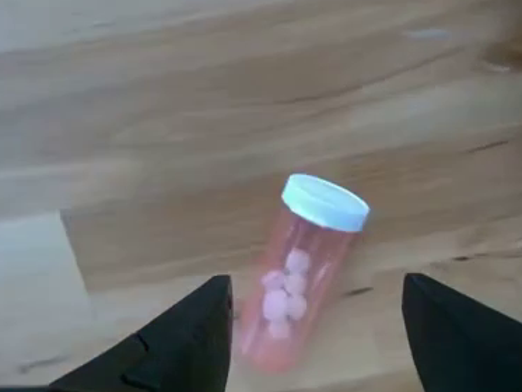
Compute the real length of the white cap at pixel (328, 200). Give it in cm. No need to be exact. 3 centimetres
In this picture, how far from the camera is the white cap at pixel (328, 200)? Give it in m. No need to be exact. 0.15 metres
